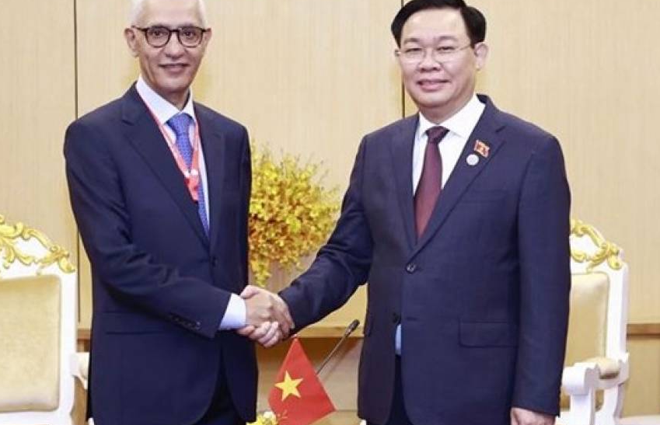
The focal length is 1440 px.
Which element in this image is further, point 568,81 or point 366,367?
point 568,81

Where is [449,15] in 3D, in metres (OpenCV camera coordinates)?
(0.26, -0.43, 3.13)

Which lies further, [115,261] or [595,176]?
[595,176]

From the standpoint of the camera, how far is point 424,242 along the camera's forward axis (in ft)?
9.95

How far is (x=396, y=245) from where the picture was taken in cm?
307

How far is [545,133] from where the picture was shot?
3129 mm

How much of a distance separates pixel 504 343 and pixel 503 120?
1.60 ft

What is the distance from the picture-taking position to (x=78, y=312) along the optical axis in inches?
204

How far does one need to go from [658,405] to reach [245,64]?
6.67 feet

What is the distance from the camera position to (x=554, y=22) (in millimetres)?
5433

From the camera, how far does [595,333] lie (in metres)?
4.74

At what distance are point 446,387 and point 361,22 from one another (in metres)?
2.64

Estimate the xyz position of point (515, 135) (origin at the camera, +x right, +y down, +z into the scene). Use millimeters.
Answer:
(397, -165, 3101)

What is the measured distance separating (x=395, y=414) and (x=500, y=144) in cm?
62

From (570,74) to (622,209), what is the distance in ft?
1.81

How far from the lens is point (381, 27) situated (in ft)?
17.7

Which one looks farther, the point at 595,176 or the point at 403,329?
the point at 595,176

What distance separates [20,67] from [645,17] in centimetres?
235

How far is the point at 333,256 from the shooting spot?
11.1 feet

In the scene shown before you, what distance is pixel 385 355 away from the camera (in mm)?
3054

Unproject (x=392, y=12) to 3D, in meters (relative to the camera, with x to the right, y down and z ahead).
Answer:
(0.24, -0.75, 5.40)
